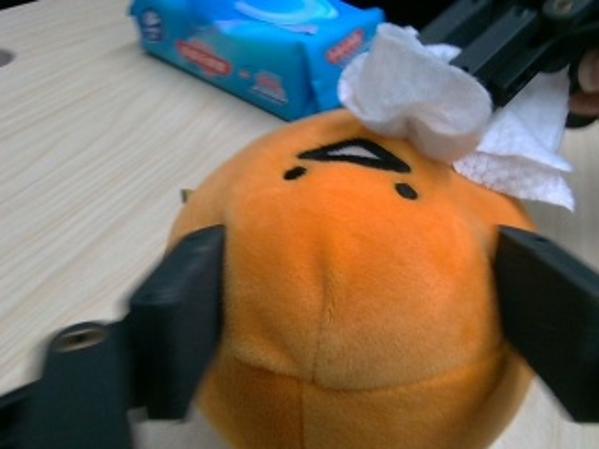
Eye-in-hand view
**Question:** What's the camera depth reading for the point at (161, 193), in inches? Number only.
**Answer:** 9.8

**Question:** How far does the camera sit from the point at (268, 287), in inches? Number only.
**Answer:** 3.1

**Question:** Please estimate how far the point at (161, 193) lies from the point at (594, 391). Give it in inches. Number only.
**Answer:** 9.1

